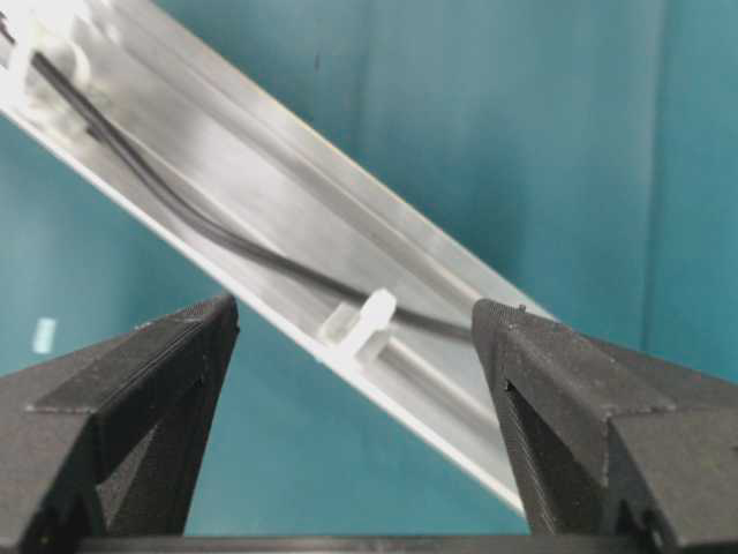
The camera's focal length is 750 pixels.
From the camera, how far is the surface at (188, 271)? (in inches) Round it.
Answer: 11 inches
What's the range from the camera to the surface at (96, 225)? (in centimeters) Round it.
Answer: 28 centimeters
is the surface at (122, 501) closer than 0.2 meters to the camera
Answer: yep
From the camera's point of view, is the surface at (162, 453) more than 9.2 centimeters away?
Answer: yep
